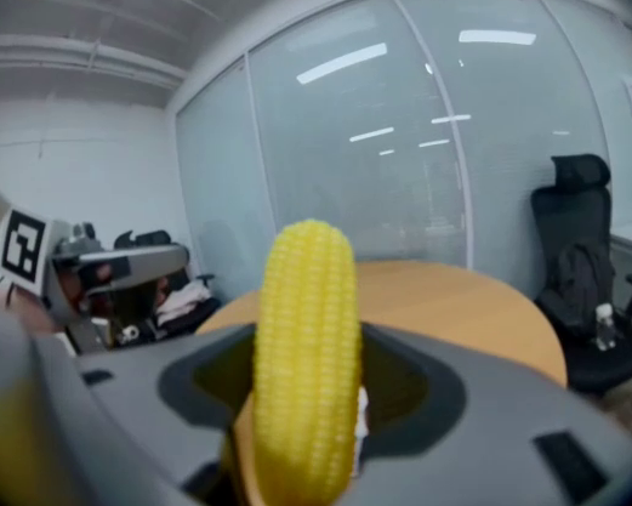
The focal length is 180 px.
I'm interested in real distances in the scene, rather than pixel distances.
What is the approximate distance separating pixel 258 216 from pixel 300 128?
62.7 centimetres

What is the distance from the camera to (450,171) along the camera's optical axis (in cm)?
68.0

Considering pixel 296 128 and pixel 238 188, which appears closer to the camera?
pixel 296 128

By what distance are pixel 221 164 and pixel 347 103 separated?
1010 millimetres

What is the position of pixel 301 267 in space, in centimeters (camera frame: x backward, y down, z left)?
(-8.5, 0.7, 0.7)

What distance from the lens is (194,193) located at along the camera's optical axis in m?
1.443

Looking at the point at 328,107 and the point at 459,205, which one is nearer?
the point at 459,205

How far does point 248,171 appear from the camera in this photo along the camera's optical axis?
1.125 meters

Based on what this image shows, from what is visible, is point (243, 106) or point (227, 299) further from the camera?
point (227, 299)

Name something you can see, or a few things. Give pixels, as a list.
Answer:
- cob [306,368]

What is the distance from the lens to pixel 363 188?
0.873 metres

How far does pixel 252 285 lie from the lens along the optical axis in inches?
56.10

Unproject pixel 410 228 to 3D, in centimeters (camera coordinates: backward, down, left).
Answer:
(-83.6, -11.3, -46.3)

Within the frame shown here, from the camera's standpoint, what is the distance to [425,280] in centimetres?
62.2

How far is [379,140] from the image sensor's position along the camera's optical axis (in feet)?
2.515

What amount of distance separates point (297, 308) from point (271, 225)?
3.754 feet

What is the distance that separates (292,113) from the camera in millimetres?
886

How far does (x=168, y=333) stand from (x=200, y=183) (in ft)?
4.179
